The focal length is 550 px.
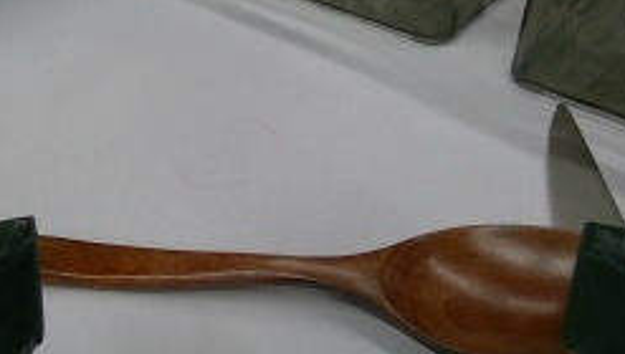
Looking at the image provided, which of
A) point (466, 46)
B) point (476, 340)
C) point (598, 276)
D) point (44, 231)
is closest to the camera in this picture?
point (598, 276)

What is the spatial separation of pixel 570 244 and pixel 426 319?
41 millimetres

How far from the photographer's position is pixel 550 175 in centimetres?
18.5

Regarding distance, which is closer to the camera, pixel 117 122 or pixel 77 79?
pixel 117 122

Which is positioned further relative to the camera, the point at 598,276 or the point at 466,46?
the point at 466,46

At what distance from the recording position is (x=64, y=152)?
0.212 meters

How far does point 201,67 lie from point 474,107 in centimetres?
11.7

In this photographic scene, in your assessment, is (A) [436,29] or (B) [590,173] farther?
(A) [436,29]

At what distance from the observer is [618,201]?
0.582 feet

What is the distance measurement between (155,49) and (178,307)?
0.146m

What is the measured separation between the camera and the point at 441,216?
177mm

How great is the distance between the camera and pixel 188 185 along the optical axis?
194 mm

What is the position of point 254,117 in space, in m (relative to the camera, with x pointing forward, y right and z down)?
(0.218, -0.024, -0.023)

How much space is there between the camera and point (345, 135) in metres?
0.207

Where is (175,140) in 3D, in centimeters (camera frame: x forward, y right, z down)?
(21.2, -5.4, -1.4)

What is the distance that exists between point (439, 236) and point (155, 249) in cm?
8.4

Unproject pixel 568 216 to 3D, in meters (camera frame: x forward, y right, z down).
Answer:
(0.173, 0.075, 0.012)

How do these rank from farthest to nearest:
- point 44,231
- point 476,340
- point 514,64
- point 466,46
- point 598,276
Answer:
point 466,46 > point 514,64 > point 44,231 > point 476,340 > point 598,276

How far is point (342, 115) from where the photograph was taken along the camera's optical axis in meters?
0.215

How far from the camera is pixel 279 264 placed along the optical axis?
0.157 metres

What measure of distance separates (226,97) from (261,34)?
0.157 ft

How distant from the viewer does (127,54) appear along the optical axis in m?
0.258

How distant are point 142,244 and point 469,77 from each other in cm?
14.0
